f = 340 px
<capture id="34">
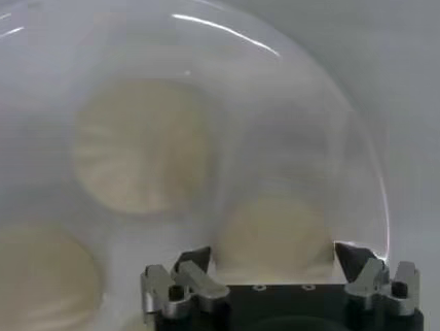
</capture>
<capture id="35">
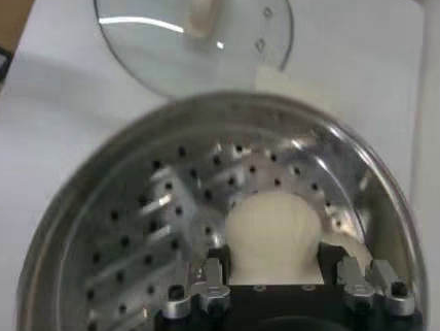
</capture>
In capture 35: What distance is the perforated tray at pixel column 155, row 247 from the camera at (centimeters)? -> 29.5
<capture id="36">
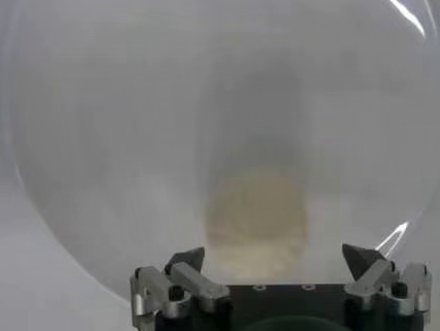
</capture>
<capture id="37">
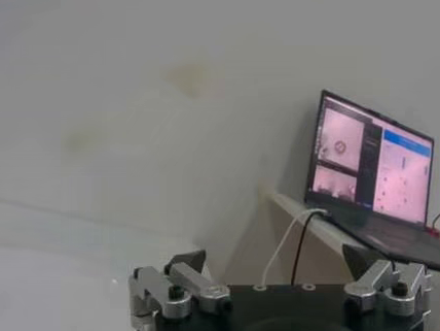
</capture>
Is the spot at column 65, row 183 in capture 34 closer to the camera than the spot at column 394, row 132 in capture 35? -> Yes.
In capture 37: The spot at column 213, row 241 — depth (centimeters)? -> 77.4
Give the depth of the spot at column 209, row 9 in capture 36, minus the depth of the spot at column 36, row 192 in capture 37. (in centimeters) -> -43.1
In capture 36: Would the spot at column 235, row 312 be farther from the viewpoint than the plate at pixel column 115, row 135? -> No.
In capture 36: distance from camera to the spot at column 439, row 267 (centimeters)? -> 29.9
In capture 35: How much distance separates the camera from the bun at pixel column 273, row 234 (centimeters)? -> 21.9
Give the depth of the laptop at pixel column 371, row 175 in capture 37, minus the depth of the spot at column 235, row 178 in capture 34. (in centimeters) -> 52.0
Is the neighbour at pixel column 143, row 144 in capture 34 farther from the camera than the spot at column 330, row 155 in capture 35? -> No.
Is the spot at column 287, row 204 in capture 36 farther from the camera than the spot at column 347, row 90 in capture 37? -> No.
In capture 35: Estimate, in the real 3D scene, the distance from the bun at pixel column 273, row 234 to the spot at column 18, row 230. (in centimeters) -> 33.5
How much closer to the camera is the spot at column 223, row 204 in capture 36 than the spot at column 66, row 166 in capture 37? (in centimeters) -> 41.9
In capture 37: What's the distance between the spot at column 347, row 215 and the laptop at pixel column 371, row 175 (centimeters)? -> 15.8
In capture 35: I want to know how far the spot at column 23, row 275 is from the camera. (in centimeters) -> 21.5
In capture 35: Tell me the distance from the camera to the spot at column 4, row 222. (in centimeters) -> 41.7
